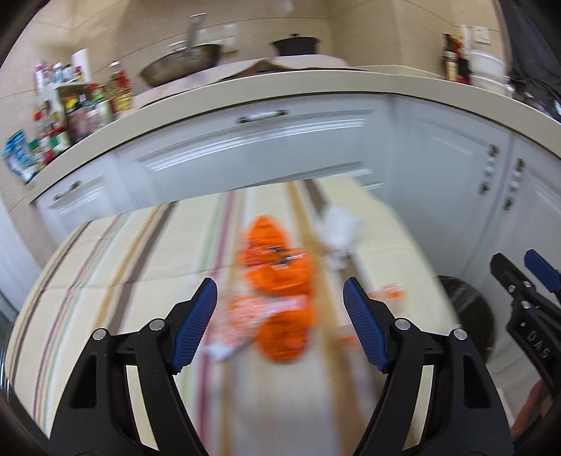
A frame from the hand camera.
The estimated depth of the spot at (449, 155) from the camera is 408 millimetres.
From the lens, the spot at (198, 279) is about 245 millimetres away.
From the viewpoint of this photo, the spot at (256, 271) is 201 millimetres away.
